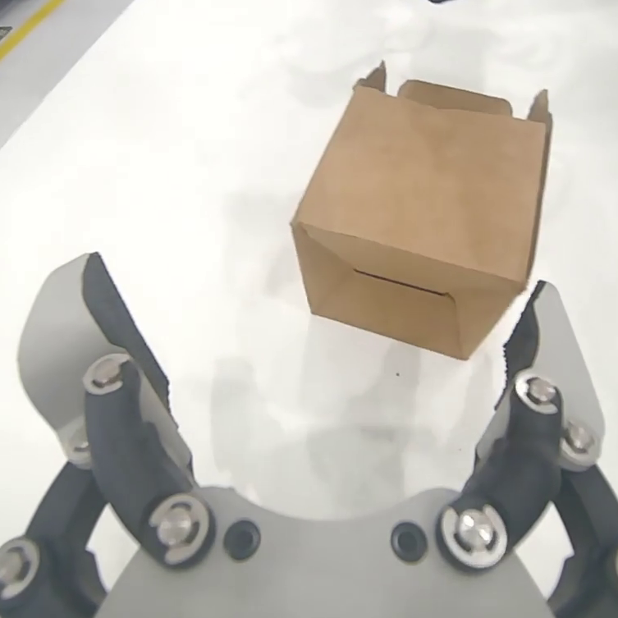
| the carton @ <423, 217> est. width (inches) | 3.2 |
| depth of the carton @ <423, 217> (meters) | 0.134 |
